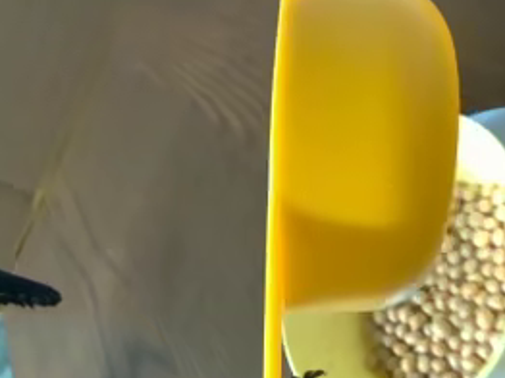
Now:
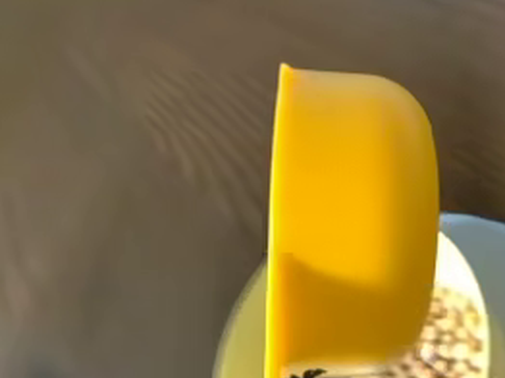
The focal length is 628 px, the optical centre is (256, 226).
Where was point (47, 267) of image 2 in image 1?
[124, 251]
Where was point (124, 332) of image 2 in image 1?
[201, 296]
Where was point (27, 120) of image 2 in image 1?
[87, 120]
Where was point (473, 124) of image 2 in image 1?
out of view
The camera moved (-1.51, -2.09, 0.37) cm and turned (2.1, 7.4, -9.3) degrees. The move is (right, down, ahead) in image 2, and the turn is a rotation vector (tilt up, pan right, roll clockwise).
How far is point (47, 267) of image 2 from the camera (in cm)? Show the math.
In image 1: (124, 251)
Lens distortion: small
Corrected for the turn = (124, 251) rotated by (-2.1, -7.4, 9.3) degrees = (32, 246)
Shift in y = 246 - 267 = -21 px
Pixels from centre = 246 - 226 = 20 px
Depth = (focal length * move down - pixels from centre * move ahead) / shift = (628 * (-2.09) - 20 * 0.37) / (-21) = (-1312.52 - 7.4) / (-21) = -1319.92 / (-21) = 62.9 cm
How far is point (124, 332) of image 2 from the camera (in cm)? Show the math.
In image 1: (201, 296)
Lens distortion: small
Corrected for the turn = (201, 296) rotated by (-2.1, -7.4, 9.3) degrees = (105, 304)
Shift in y = 304 - 332 = -28 px
Pixels from centre = 304 - 226 = 78 px
Depth = (focal length * move down - pixels from centre * move ahead) / shift = (628 * (-2.09) - 78 * 0.37) / (-28) = (-1312.52 - 28.86) / (-28) = -1341.38 / (-28) = 47.9 cm
